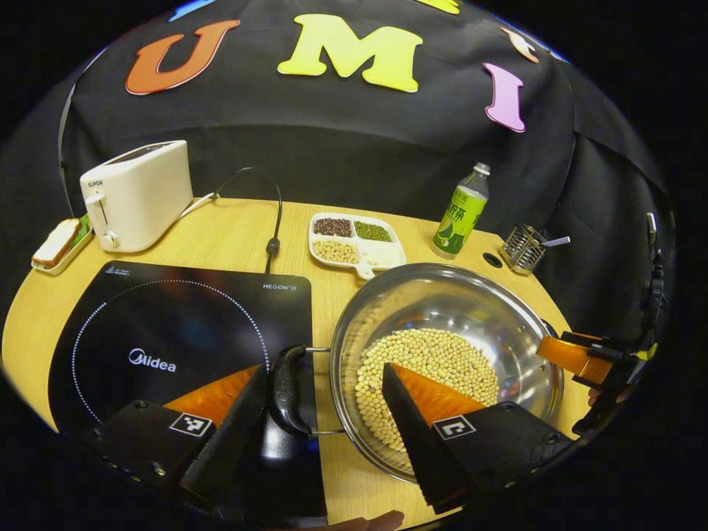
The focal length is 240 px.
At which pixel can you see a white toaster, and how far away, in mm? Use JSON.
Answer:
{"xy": [137, 195], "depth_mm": 198}

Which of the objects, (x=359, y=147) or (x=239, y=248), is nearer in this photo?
(x=239, y=248)

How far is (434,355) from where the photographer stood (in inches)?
8.22

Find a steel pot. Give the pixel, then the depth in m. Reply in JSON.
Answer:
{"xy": [454, 302], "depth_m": 0.238}

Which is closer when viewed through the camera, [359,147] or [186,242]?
[186,242]

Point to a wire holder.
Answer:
[523,249]

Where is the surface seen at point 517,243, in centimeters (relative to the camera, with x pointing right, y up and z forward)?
(34.4, 5.2, 40.8)

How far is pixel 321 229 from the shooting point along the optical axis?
1.159 feet

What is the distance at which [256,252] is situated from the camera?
0.303 metres

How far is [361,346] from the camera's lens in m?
0.188

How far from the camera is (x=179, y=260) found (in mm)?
255

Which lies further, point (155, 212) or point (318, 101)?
point (318, 101)

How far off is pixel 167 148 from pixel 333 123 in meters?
0.350

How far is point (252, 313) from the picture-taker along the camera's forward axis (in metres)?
0.178

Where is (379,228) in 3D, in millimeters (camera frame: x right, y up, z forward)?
(44, 71, 397)

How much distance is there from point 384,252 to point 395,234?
67 mm

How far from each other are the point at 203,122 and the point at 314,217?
1.267 feet

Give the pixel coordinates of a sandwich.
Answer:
(57, 243)

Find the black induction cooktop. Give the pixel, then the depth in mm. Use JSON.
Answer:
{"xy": [181, 332], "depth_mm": 141}

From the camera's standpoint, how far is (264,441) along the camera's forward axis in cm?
9.8

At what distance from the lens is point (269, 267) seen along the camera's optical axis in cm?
27.5

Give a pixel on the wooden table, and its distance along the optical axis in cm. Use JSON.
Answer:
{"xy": [233, 236], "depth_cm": 32.4}

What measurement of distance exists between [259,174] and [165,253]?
317 mm
